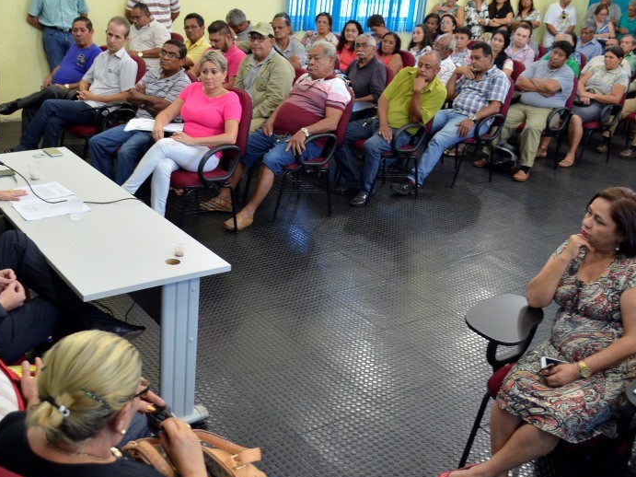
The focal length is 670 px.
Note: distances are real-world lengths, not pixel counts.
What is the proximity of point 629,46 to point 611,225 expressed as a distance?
643 centimetres

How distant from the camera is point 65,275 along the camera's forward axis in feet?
7.28

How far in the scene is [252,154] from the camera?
4815 millimetres

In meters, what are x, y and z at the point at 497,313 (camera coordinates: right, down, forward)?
(0.65, 0.27, 2.50)

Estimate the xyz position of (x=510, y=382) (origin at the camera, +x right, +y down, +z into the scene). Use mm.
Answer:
(642, 483, 2315)

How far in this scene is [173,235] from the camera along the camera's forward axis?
2.61 m

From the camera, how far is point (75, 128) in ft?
16.8

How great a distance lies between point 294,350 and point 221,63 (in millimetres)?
2017

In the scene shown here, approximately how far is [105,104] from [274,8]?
3646 millimetres

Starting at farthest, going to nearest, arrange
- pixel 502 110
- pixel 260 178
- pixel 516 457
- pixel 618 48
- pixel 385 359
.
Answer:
pixel 618 48 > pixel 502 110 > pixel 260 178 > pixel 385 359 > pixel 516 457

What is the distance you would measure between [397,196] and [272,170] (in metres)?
1.25

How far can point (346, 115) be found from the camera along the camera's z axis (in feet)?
15.3

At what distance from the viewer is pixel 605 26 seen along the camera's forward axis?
1005cm

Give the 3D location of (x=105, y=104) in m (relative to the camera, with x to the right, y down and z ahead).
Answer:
(-1.68, -1.06, 5.16)

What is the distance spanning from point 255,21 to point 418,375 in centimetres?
607

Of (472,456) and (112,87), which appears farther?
(112,87)

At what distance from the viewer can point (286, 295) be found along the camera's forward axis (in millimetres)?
3724

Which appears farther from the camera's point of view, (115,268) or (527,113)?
(527,113)

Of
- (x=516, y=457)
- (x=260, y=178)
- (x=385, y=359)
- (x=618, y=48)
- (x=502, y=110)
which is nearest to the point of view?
(x=516, y=457)

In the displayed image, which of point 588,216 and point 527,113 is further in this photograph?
point 527,113

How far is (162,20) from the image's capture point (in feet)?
23.2

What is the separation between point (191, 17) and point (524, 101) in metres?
3.39

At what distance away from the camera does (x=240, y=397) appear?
2.82 metres
